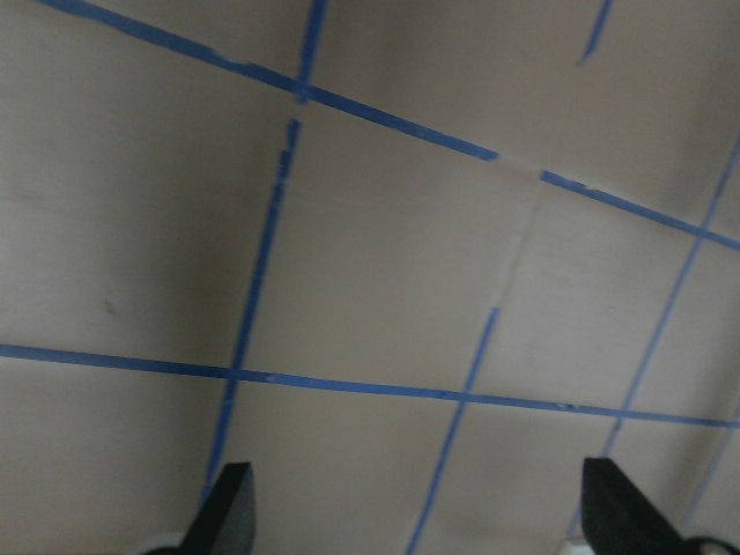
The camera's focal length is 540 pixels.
**Depth estimate for the point at 379,454, please. Report lengths in inches. Number only.**
22.0

**How far away does the point at 680,508 sit from the point where this was shot (inches)? Number only.**
30.6

**The point at 155,276 vs the point at 495,282: is the first one farther from the camera? Reply YES or NO.**
NO

**Find the distance between the point at 313,273 and the camera. Report lengths in inches. Number only.**
18.2

**Is the point at 466,176 farther from the camera than the point at 686,228, or is it the other way around?**
point at 686,228

**Distance between the point at 155,276 and the point at 379,454 please
Report lengths in inches. Number only.**
11.5

